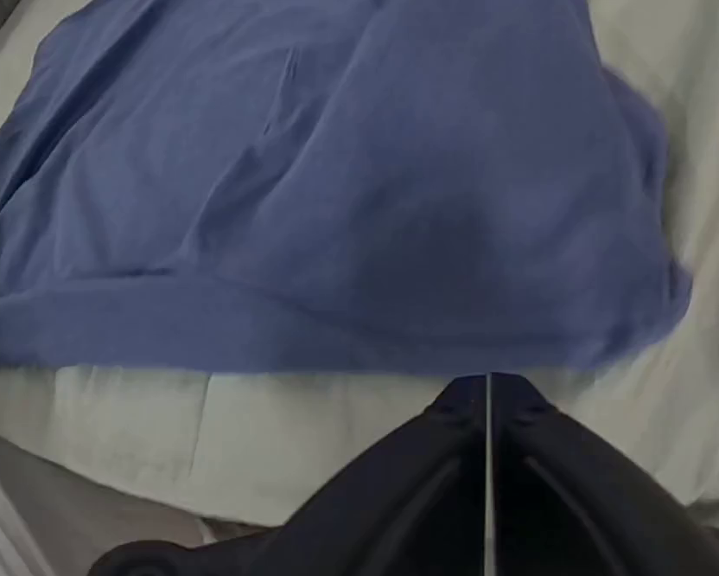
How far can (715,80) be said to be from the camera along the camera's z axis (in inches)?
6.62

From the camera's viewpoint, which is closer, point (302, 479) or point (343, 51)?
point (302, 479)

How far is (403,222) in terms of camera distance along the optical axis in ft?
0.705

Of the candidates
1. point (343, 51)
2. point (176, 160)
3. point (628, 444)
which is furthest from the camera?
point (176, 160)

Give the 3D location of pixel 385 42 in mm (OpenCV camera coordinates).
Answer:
(10, -135, 250)

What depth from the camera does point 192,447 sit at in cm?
23.7

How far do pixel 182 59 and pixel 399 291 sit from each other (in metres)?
0.283

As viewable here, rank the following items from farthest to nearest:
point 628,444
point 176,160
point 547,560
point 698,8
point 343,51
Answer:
point 176,160 → point 343,51 → point 698,8 → point 628,444 → point 547,560

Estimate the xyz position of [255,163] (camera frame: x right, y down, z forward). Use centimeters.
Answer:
(-5.9, -6.5, 26.3)

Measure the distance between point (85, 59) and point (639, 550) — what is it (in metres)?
0.587

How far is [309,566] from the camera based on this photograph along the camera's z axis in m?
0.060

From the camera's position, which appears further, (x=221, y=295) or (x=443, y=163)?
(x=221, y=295)

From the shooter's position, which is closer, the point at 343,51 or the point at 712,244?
the point at 712,244

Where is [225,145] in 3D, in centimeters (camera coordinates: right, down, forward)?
(-8.4, -8.1, 28.6)

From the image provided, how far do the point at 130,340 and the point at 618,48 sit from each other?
309mm

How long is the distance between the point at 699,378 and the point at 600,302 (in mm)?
47

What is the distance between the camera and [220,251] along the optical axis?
25.8cm

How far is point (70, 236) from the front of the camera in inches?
13.23

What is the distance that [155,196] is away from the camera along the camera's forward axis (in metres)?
0.301

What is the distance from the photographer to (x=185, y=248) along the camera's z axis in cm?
26.9

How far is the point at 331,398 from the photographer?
210 mm

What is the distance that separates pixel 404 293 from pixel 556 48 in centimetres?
14.0

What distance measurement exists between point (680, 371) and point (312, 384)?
5.83 inches
